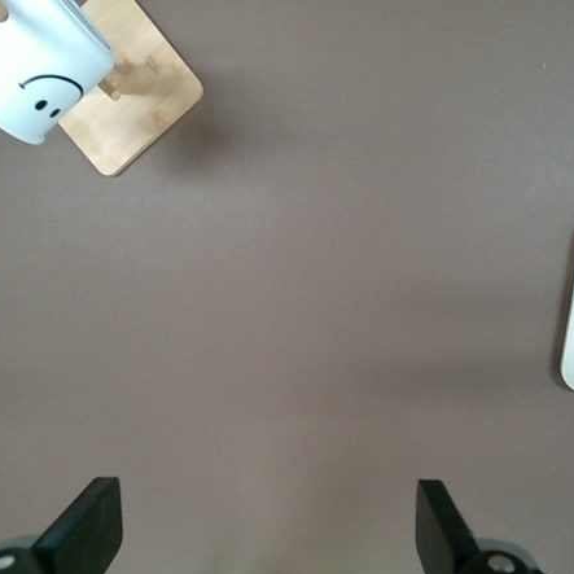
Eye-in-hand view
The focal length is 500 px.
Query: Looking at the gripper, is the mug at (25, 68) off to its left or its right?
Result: That's left.
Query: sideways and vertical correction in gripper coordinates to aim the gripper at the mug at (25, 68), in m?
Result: You'd move 0.165 m left and 0.206 m up.
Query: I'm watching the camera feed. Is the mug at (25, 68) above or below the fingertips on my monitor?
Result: The mug at (25, 68) appears above the fingertips in the photo.
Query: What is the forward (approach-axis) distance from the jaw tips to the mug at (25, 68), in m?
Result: Still 0.170 m.
